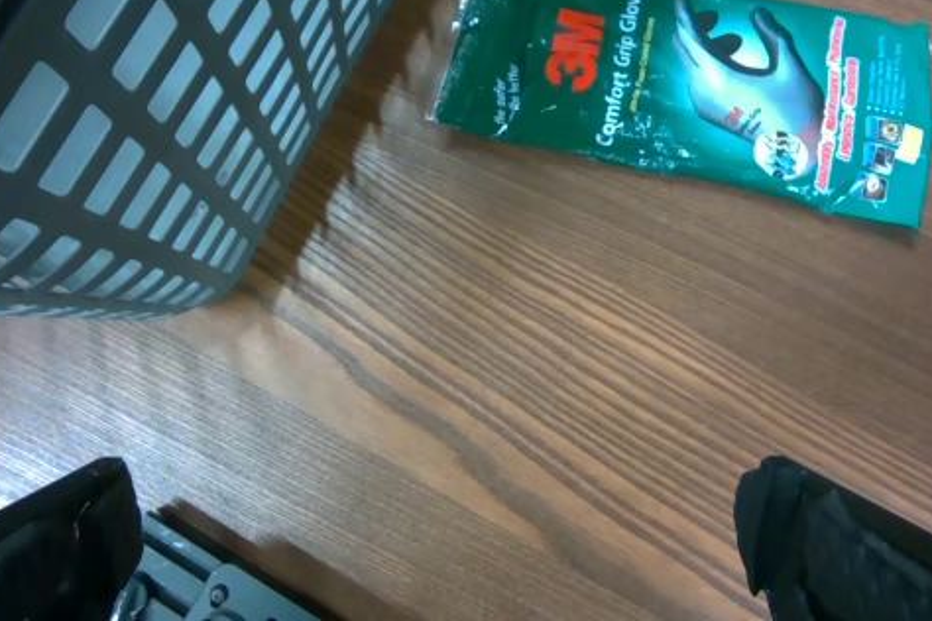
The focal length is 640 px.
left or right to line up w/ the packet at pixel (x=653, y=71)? Right for the packet at pixel (x=653, y=71).
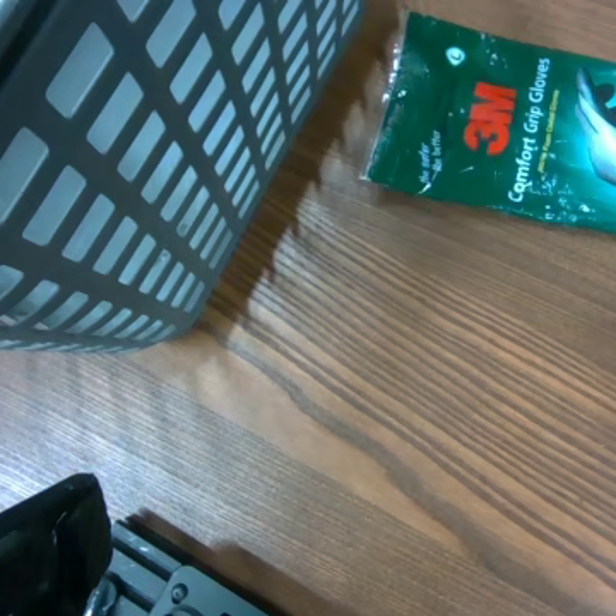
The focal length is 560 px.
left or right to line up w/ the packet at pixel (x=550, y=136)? Right for the packet at pixel (x=550, y=136).
